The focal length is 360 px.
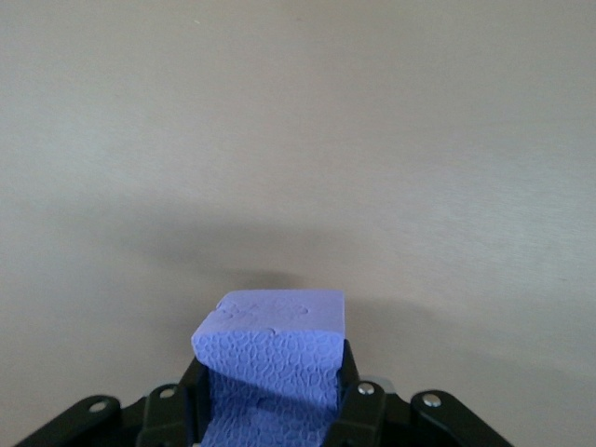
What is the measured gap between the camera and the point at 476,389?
0.777ft

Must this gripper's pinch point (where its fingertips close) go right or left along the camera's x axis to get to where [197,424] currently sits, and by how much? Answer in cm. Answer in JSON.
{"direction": "left", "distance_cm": 2.4}

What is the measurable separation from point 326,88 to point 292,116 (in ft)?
0.102

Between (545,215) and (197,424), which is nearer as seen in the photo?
(197,424)

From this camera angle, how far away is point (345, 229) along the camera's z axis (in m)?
0.252

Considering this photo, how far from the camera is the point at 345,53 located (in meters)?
0.252

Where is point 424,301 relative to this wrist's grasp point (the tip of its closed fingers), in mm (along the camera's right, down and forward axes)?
(94, -8, 79)

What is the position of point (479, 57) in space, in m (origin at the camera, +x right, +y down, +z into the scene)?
(0.119, -0.112, 0.238)

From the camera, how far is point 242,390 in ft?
0.436

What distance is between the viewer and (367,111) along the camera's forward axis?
250mm

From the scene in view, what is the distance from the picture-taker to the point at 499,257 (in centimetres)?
23.6

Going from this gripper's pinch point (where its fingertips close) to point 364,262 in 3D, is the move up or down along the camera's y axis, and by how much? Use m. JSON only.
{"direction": "up", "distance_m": 0.034}

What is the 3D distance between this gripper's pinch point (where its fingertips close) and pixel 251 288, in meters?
0.103

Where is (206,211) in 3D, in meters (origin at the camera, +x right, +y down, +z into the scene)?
(-0.070, -0.010, 0.269)

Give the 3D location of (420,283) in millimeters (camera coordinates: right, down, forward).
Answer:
(81, 40, 244)

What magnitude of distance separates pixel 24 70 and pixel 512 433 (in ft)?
1.496

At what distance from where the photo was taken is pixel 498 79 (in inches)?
9.30

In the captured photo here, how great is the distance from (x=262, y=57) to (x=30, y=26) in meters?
0.201

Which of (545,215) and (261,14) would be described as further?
(261,14)

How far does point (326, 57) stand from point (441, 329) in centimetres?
20.4

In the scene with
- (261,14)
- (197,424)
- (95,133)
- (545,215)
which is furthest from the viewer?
(95,133)

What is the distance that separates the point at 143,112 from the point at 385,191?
0.633 feet

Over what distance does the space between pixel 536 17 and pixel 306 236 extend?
208 mm

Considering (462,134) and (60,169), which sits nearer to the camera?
(462,134)

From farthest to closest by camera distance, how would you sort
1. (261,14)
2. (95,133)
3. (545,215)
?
(95,133), (261,14), (545,215)

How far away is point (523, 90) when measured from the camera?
23.4 centimetres

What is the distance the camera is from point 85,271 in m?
0.285
